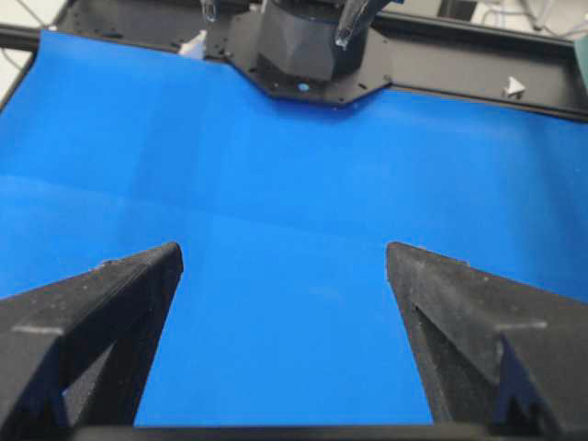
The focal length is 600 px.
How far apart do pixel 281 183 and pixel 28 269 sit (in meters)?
0.241

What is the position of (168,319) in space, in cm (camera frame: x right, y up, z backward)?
(-9.7, -7.2, -47.3)

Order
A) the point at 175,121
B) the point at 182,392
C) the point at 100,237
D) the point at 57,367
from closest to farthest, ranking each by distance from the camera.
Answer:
the point at 57,367 → the point at 182,392 → the point at 100,237 → the point at 175,121

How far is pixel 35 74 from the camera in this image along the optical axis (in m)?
0.626

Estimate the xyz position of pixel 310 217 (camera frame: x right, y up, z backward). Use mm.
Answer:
(18, 10, -566)

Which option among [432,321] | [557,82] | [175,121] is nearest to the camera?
[432,321]

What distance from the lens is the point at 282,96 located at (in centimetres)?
64.8

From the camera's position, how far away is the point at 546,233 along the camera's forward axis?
58.9 centimetres

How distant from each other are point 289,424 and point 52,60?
0.463 metres

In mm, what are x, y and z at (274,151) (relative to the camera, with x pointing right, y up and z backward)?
(-17, 79, -614)

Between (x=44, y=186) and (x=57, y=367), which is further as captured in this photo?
(x=44, y=186)

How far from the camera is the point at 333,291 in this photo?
518mm

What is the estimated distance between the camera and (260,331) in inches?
18.92

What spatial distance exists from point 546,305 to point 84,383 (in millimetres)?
89

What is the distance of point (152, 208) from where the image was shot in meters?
0.541

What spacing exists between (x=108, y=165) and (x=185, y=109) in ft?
0.367

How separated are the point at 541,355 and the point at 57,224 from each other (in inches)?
19.30

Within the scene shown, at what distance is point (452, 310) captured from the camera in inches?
4.30

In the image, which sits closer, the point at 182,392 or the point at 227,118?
the point at 182,392

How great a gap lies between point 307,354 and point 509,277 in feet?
0.694

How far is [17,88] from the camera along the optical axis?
614 millimetres

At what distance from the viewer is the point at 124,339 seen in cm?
12.9

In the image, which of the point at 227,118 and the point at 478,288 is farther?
the point at 227,118
